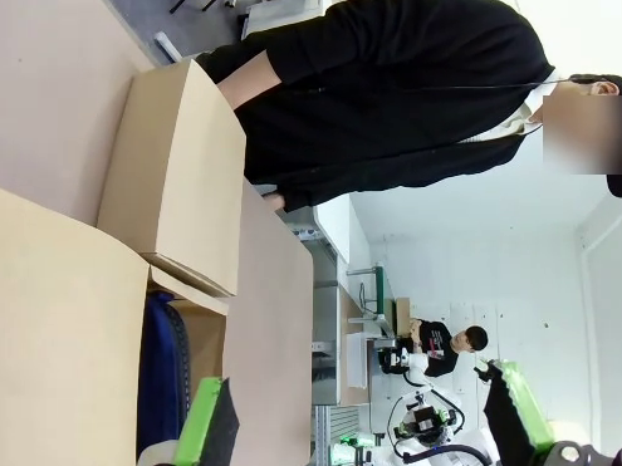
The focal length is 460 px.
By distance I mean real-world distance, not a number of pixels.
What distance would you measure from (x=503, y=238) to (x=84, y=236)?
11.333 feet

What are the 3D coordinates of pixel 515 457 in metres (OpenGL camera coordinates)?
(0.052, -0.057, -0.099)

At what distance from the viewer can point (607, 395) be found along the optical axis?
254.1 cm

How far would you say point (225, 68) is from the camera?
793 millimetres

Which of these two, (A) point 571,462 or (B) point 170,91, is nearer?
(A) point 571,462

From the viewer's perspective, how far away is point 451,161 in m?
0.852

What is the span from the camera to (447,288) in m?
3.350

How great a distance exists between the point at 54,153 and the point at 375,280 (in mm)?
2016

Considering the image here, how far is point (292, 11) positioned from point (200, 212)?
234.6cm

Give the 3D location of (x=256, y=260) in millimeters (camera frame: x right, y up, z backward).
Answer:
(-109, -55, -908)

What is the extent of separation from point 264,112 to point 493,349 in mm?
2891

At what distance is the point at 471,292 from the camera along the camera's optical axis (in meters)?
3.282

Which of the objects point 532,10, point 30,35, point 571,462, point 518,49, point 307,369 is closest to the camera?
point 571,462

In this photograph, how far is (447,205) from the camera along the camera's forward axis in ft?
10.363

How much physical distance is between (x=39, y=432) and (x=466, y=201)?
3.112m

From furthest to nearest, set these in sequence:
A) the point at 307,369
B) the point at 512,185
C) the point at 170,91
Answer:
the point at 512,185 > the point at 307,369 > the point at 170,91

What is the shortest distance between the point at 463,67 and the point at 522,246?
2.926m

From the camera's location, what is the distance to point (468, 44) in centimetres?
70.0

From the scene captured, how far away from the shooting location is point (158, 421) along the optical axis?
0.410 m

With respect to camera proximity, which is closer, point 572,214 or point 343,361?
point 343,361

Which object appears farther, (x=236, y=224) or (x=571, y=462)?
(x=236, y=224)

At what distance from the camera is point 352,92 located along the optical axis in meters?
0.779

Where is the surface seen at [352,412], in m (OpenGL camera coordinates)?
(0.227, -1.011, -2.425)
